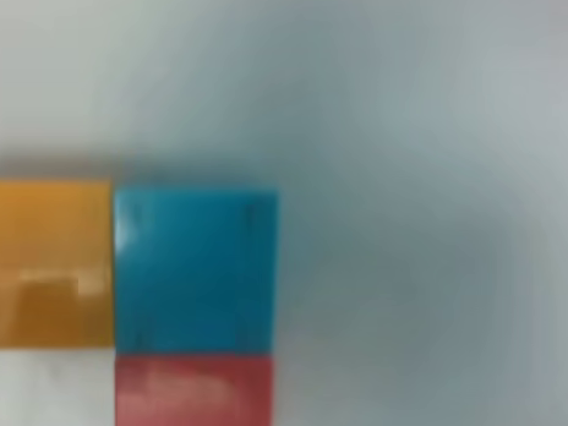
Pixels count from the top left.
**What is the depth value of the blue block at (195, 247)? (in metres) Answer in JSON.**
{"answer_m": 0.186}

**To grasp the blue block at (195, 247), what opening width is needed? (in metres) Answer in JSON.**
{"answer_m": 0.040}

